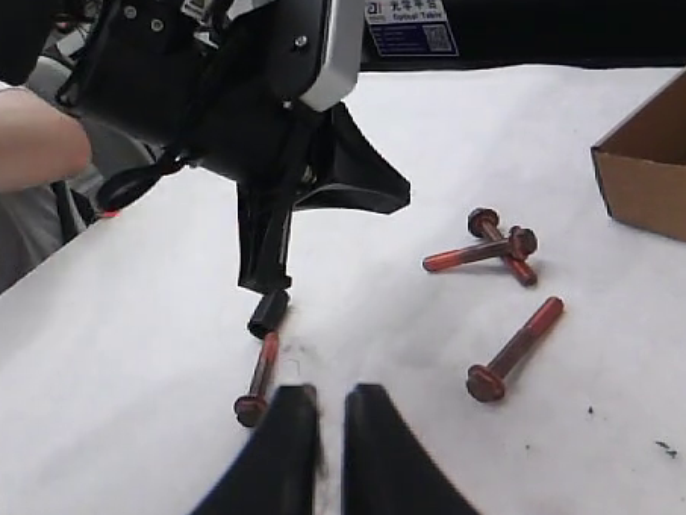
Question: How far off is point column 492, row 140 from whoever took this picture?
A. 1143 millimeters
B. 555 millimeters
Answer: B

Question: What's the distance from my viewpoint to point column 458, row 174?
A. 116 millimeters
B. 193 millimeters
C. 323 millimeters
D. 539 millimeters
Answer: D

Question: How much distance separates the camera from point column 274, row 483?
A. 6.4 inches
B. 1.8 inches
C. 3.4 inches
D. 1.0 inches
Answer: C

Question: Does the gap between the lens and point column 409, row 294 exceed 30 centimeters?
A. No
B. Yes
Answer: B

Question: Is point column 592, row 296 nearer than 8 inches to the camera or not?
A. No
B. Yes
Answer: A

